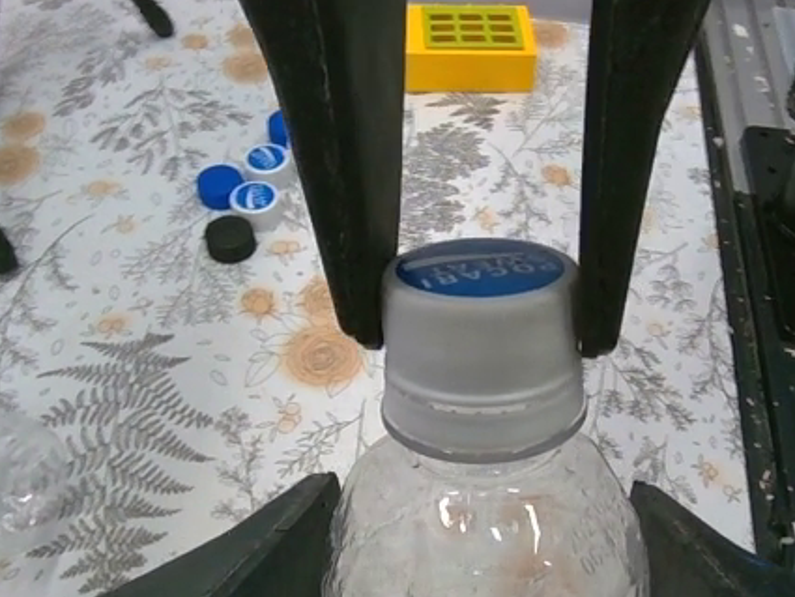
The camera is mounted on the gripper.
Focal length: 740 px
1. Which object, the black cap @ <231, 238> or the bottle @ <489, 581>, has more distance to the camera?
the black cap
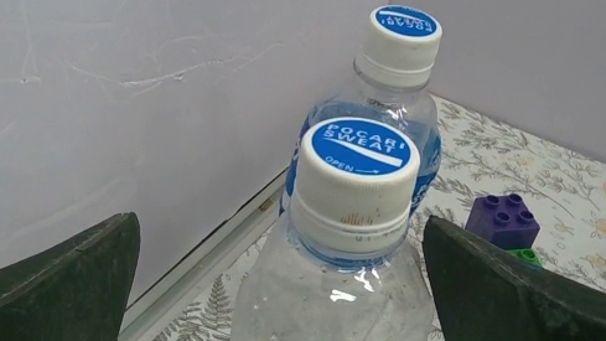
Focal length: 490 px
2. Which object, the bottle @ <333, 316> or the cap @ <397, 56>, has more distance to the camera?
the cap
